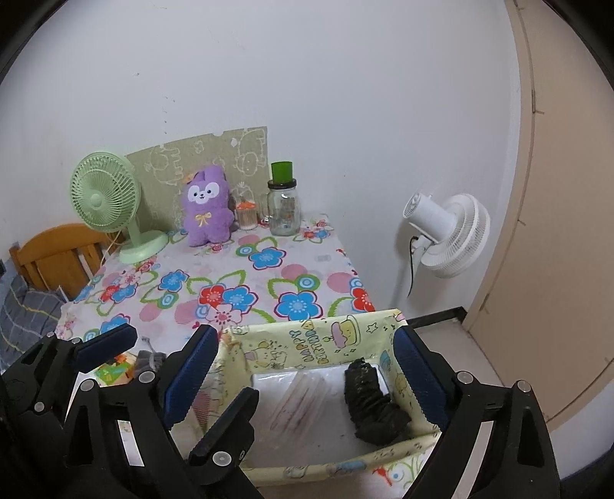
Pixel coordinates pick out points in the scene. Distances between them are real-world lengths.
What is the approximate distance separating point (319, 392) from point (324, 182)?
603mm

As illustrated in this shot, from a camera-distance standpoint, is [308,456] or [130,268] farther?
[130,268]

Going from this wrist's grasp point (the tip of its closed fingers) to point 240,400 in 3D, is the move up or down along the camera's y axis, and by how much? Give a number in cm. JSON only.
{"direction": "down", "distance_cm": 2.8}

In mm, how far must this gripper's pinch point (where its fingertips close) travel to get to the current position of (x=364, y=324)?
139

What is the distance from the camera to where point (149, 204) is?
2.100 ft

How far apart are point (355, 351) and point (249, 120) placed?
0.628 m

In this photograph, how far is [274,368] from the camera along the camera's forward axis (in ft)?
0.881

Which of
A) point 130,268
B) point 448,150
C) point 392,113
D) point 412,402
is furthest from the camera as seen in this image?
point 448,150

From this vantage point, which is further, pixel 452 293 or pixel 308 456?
pixel 452 293

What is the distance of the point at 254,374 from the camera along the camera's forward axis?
27.2cm

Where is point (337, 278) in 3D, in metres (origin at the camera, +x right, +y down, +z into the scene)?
(0.064, 0.030, 0.464)

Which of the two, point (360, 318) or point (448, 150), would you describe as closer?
point (360, 318)

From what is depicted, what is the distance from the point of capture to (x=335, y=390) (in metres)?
0.259

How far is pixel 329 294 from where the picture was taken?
0.427 m

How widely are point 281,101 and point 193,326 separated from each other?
0.604 m

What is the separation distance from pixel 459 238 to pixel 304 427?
0.621 metres

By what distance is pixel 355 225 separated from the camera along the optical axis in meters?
0.795

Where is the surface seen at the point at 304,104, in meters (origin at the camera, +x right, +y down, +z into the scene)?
(-0.001, -0.449, 0.562)

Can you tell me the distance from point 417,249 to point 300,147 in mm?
477

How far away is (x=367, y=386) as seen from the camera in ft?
0.756

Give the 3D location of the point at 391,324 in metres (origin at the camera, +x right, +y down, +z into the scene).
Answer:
(0.099, 0.070, 0.252)

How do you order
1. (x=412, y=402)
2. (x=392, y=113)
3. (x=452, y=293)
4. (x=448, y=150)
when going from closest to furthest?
(x=412, y=402) → (x=392, y=113) → (x=448, y=150) → (x=452, y=293)

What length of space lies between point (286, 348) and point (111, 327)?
0.376 metres

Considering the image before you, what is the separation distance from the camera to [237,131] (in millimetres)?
578

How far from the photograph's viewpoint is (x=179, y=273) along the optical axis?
49.0 centimetres

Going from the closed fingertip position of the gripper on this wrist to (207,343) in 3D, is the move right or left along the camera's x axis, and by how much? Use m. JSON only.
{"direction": "left", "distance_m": 0.046}

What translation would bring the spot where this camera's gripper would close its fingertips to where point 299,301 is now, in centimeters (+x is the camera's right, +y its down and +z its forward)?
(-1.1, 3.1, 28.2)
